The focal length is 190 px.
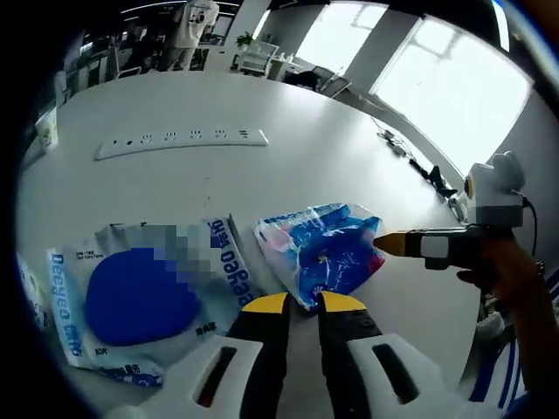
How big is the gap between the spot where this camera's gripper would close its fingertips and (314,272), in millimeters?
41

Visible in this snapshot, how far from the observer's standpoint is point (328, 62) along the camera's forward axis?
2.415 metres

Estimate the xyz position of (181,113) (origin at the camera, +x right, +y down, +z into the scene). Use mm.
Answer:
(-224, -198, 262)

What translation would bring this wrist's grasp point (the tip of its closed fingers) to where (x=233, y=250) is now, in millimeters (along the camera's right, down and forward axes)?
(-49, -23, 17)

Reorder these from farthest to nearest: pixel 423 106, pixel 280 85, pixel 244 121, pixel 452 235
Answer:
pixel 423 106 > pixel 280 85 > pixel 244 121 > pixel 452 235

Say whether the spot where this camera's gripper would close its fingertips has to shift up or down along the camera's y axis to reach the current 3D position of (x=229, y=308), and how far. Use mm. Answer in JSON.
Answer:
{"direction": "down", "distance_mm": 19}

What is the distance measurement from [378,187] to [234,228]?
329mm

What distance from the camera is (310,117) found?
18.96 inches

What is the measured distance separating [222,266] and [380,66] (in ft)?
9.557

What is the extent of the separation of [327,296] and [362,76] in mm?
2967

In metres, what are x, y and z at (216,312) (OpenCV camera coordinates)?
(-0.061, 0.072, 0.115)

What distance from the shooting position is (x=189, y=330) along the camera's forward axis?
0.099m

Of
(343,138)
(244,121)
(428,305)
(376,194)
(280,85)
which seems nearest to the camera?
(428,305)

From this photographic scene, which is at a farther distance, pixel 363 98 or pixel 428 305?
pixel 363 98

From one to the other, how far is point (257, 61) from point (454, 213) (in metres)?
3.042

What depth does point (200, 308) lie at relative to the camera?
0.111 metres

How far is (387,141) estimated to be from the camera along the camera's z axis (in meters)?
0.759

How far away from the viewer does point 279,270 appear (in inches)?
6.02

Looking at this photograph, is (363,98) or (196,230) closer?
(196,230)

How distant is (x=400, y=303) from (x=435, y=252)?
0.351 ft

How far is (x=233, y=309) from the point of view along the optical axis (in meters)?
0.120

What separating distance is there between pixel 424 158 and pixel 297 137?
4.150 feet

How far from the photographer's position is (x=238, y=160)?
0.241m

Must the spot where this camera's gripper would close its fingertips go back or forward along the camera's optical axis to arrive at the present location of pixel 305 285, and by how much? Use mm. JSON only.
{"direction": "forward", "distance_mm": 26}

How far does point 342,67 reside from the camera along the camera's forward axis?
223.6 cm

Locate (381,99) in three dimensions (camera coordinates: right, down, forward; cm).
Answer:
(108.3, -150.7, 187.6)
